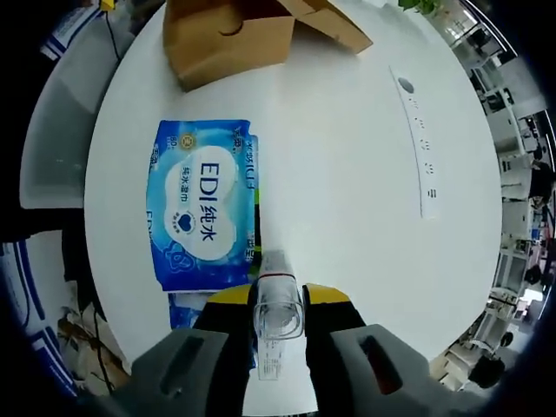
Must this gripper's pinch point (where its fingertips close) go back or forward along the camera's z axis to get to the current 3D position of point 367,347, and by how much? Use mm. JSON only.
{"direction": "back", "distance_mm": 81}

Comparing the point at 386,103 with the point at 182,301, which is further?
the point at 386,103

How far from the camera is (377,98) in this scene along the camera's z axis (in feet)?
0.736

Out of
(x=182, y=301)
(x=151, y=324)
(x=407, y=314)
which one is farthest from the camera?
(x=407, y=314)

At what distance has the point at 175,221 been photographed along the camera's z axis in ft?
0.521

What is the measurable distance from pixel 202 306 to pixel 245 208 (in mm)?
110

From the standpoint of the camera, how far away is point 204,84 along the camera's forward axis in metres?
0.203

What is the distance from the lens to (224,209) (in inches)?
6.56

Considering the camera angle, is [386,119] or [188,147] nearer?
[188,147]

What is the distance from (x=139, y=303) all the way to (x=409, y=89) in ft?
1.970

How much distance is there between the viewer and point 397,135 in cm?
22.5

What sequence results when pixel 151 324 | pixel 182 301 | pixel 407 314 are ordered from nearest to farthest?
1. pixel 182 301
2. pixel 151 324
3. pixel 407 314

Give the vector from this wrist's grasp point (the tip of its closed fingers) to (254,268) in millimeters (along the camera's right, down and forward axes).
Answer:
(-35, 7, 45)

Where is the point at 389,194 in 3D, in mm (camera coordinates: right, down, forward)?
(153, -16, 220)

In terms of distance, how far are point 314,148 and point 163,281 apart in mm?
230

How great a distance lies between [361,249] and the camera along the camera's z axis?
8.47 inches

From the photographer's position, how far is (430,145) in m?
0.231

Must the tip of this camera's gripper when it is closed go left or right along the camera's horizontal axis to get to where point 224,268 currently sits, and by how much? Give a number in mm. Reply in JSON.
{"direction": "left", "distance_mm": 64}

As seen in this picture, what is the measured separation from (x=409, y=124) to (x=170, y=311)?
1.439 feet

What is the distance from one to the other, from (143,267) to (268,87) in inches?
11.79

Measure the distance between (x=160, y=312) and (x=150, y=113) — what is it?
11.47 inches

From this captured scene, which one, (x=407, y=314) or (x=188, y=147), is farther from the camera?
(x=407, y=314)

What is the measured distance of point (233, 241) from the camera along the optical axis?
0.168m

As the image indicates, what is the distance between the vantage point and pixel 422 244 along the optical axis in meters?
0.224

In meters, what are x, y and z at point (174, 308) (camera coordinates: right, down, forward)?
(-0.117, 0.116, 0.157)

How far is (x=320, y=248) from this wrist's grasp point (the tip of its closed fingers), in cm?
9.2

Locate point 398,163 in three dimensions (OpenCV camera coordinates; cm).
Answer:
(17.6, -6.1, 22.3)
